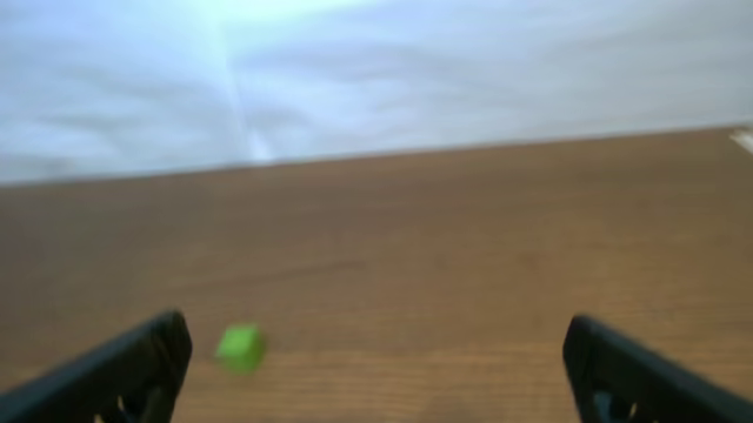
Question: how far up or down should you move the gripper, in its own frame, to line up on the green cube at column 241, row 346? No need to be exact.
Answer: down 7 in

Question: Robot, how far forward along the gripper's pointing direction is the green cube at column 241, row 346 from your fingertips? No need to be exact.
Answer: around 6 in

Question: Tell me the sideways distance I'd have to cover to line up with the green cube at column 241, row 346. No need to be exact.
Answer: left 4 in

